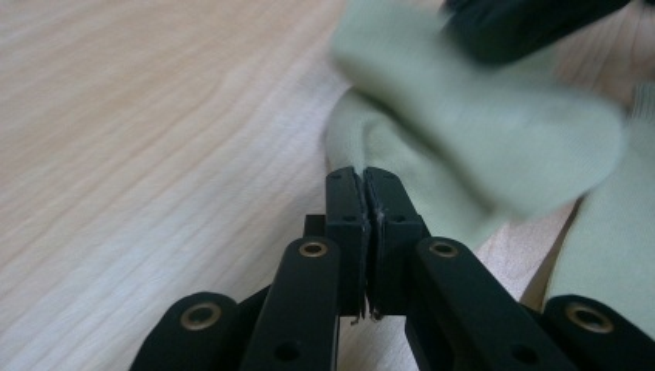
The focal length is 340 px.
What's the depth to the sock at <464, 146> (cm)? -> Its depth is about 11.3cm.
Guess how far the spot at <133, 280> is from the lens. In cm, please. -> I'd say 10.4cm.
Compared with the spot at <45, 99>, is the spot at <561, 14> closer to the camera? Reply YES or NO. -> YES
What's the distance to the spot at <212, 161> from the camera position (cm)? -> The depth is 12.2cm.
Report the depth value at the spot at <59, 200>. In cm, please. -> It's about 11.2cm away.
